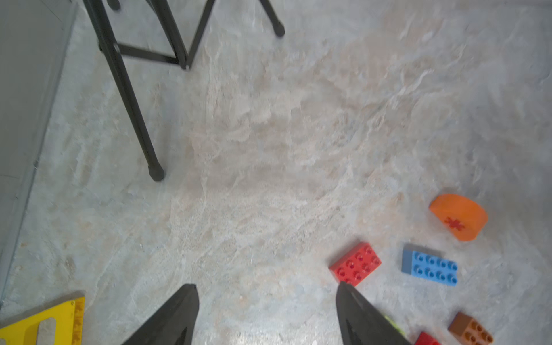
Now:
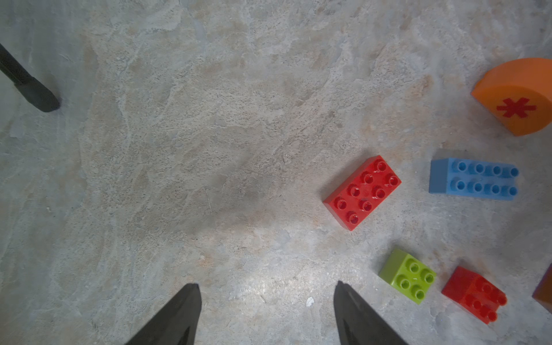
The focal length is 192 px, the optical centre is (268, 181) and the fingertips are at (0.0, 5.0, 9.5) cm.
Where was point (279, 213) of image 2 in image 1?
[297, 272]
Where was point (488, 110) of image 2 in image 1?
[440, 221]
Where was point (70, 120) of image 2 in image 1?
[168, 187]
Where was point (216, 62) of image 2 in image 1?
[267, 165]
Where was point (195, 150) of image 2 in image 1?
[246, 219]
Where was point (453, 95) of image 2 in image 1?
[417, 207]
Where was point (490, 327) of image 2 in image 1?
out of view
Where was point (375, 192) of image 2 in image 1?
[364, 267]
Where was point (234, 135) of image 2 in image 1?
[273, 213]
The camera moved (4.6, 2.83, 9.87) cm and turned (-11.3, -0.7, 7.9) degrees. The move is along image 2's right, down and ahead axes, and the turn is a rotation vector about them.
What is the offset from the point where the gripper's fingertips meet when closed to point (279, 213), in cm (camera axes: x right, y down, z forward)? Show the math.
In image 1: (297, 272)
Lens distortion: small
Without the rotation = (297, 272) rotated by (11.3, 0.7, -7.9) degrees = (306, 225)
Parallax in x = 306 - 279 = 27 px
Pixels from centre = 306 - 268 = 38 px
Depth = (focal length · move right - pixels from centre · move ahead) / parallax = (192 · 4.6 - 38 · 9.87) / 27 = (883.2 - 375.06) / 27 = 508.14 / 27 = 18.8 cm
Right of the camera ≈ 1.0 cm
Down from the camera ≈ 2.9 cm
From the fingertips = (right, down, depth) - fingertips = (1.0, 2.9, 18.8) - (0.0, 5.0, 9.5) = (1.0, -2.1, 9.3) cm
Would the fingertips close on that exact spot? no
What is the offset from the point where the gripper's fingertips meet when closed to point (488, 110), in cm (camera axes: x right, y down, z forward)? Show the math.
In image 1: (440, 221)
Lens distortion: small, but non-square pixels can throw off triangulation
Depth by eye ≈ 19.4 cm
Right of the camera ≈ 22.2 cm
Down from the camera ≈ -6.7 cm
From the fingertips = (right, down, depth) - fingertips = (22.2, -6.7, 19.4) - (0.0, 5.0, 9.5) = (22.2, -11.7, 9.9) cm
Would the fingertips close on that exact spot? no
